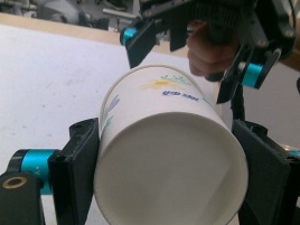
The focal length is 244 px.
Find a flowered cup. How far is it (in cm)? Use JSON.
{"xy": [169, 168], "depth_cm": 8.3}
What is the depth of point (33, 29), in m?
0.50
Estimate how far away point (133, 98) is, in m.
0.10
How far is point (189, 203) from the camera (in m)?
0.09
